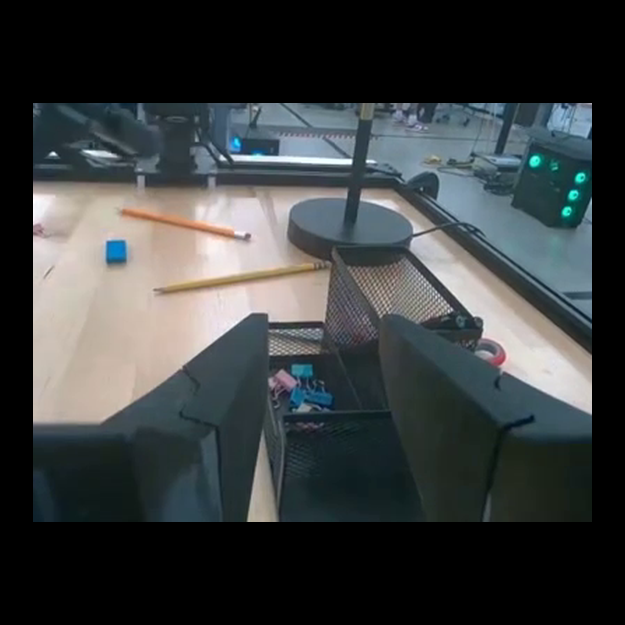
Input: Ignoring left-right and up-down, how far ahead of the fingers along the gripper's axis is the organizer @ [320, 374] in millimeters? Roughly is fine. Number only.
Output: 194
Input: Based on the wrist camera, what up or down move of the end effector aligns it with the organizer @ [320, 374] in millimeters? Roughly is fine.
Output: down 138
